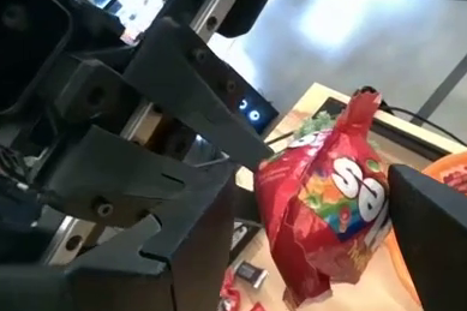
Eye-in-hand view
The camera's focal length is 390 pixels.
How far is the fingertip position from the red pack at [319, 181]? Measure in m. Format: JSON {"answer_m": 0.008}
